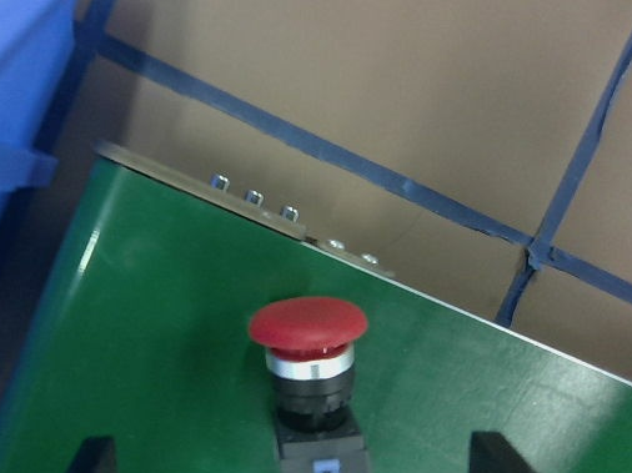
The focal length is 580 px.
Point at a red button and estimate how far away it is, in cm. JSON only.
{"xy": [307, 327], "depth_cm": 20.6}
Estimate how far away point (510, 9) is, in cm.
28.4
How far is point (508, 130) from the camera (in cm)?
29.1
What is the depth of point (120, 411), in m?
0.209
